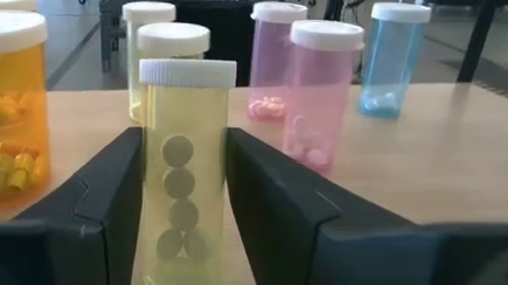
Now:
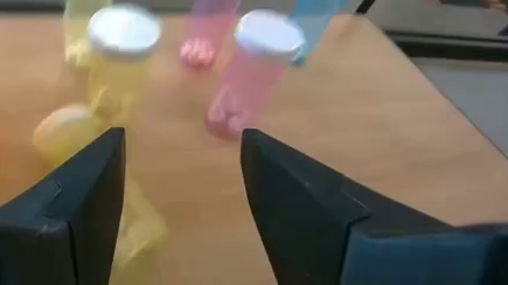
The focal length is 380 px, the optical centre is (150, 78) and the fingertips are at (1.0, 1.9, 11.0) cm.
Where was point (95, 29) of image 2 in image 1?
[141, 33]
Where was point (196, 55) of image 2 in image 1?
[266, 106]
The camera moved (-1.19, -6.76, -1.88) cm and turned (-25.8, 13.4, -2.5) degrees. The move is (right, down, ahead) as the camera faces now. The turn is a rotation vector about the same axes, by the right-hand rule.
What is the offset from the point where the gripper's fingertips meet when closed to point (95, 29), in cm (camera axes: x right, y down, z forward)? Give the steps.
Same point in image 1: (141, 33)
Lens distortion: small
With the camera's turn undone = (141, 33) rotated by (25.8, -13.4, 2.5) degrees = (45, -174)
Disparity in y = -174 - 29 = -203 px
Pixels from centre = -174 - 78 = -252 px
Depth = (focal length * move down - pixels from centre * move ahead) / disparity = (380 * (-6.76) - (-252) * (-1.88)) / (-203) = (-2568.8 - 473.76) / (-203) = -3042.56 / (-203) = 15.0 cm
Right of the camera = (x - centre x) * depth / focal length = (95 - 150) * 15.0 / 380 = -2.2 cm
Down from the camera = (y - centre y) * depth / focal length = (29 - 78) * 15.0 / 380 = -1.9 cm
From the fingertips = (right, down, depth) - fingertips = (-2.2, -1.9, 15.0) - (1.0, 1.9, 11.0) = (-3.2, -3.8, 4.0) cm
Is that point where the fingertips would close? no
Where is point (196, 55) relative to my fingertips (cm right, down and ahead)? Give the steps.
Same point in image 1: (266, 106)
Lens distortion: small
With the camera's turn undone = (266, 106) rotated by (25.8, -13.4, 2.5) degrees = (179, -67)
Disparity in y = -67 - 55 = -122 px
Pixels from centre = -67 - 78 = -145 px
Depth = (focal length * move down - pixels from centre * move ahead) / disparity = (380 * (-6.76) - (-145) * (-1.88)) / (-122) = (-2568.8 - 272.6) / (-122) = -2841.4 / (-122) = 23.3 cm
Right of the camera = (x - centre x) * depth / focal length = (196 - 150) * 23.3 / 380 = 2.8 cm
Down from the camera = (y - centre y) * depth / focal length = (55 - 78) * 23.3 / 380 = -1.4 cm
From the fingertips = (right, down, depth) - fingertips = (2.8, -1.4, 23.3) - (1.0, 1.9, 11.0) = (1.8, -3.3, 12.3) cm
Is that point where the fingertips would close? no
